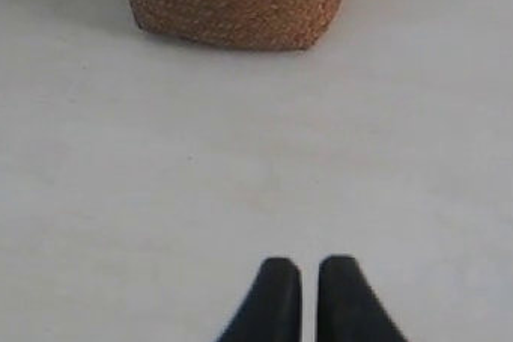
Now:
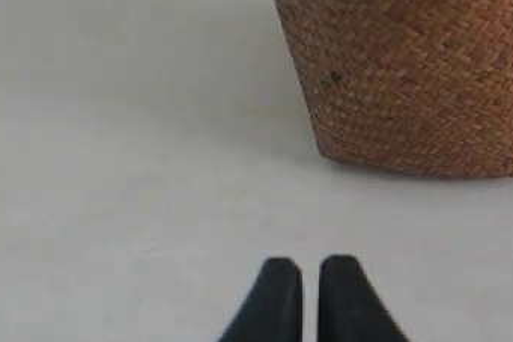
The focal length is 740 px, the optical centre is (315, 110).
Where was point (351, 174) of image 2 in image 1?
[164, 44]
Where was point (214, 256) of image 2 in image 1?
[34, 116]
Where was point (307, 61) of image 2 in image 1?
out of view
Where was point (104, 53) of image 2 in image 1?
out of view
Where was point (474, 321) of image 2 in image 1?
[263, 167]
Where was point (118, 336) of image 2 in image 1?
out of view
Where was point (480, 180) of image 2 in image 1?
[277, 52]
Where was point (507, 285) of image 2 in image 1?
[291, 138]
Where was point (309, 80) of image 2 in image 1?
out of view
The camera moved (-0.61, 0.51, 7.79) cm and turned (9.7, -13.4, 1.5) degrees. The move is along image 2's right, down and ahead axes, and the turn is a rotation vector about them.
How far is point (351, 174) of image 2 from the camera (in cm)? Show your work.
Same point in image 1: (164, 44)
Lens distortion: small
Corrected for the turn = (164, 44) rotated by (-9.7, 13.4, -1.5) degrees = (340, 172)
Parallax in x = 340 − 351 = -11 px
Pixels from centre = 340 − 315 = 25 px
Depth = (focal length × move right − pixels from centre × move ahead) / parallax = (740 × (-0.61) − 25 × 7.79) / (-11) = (-451.4 − 194.75) / (-11) = -646.15 / (-11) = 58.7 cm
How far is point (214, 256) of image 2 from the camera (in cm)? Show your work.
Same point in image 1: (34, 116)
Lens distortion: small
Corrected for the turn = (34, 116) rotated by (-9.7, 13.4, -1.5) degrees = (218, 244)
Parallax in y = 244 − 256 = -12 px
Pixels from centre = 244 − 110 = 134 px
Depth = (focal length × move down − pixels from centre × move ahead) / parallax = (740 × 0.51 − 134 × 7.79) / (-12) = (377.4 − 1043.86) / (-12) = -666.46 / (-12) = 55.5 cm
